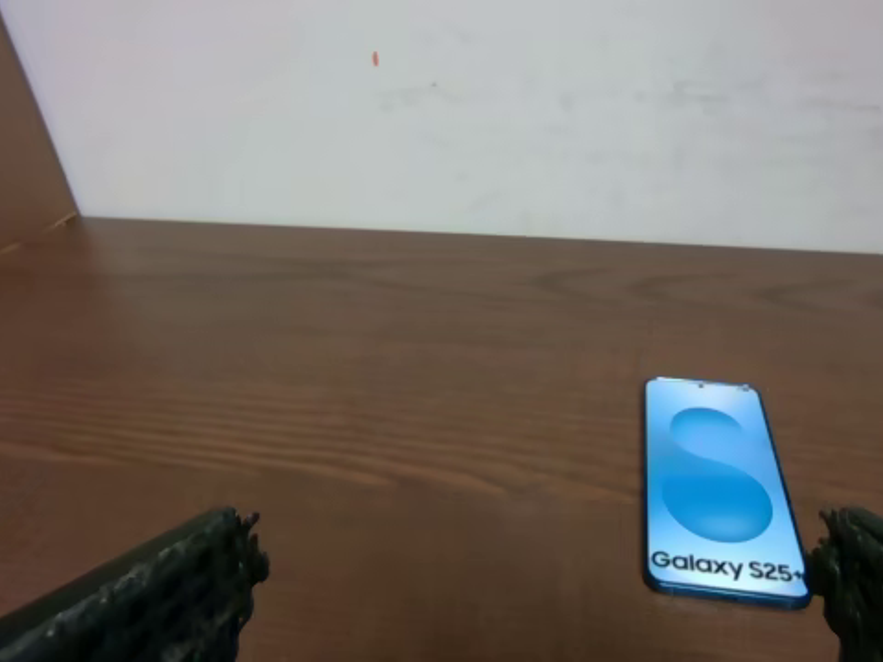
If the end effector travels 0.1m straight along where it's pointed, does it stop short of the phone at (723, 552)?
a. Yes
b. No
a.
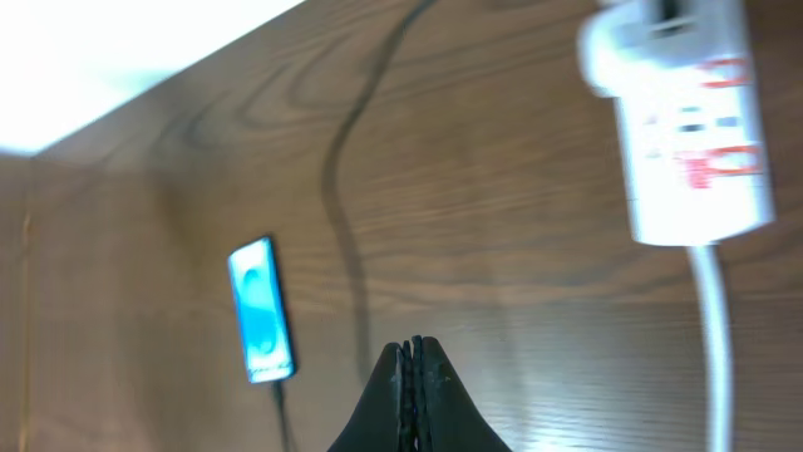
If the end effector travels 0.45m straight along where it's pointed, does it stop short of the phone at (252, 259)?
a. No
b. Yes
a.
